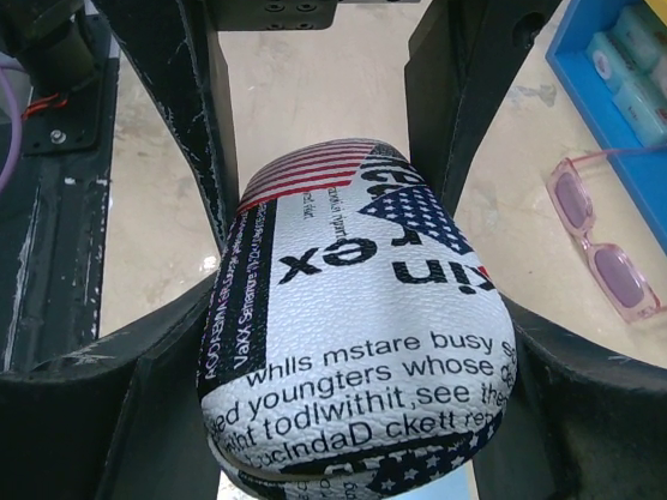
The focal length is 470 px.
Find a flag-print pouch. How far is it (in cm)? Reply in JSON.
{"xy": [358, 362], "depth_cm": 7.7}
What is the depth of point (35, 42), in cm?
41.5
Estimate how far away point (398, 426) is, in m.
0.07
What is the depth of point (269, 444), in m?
0.07
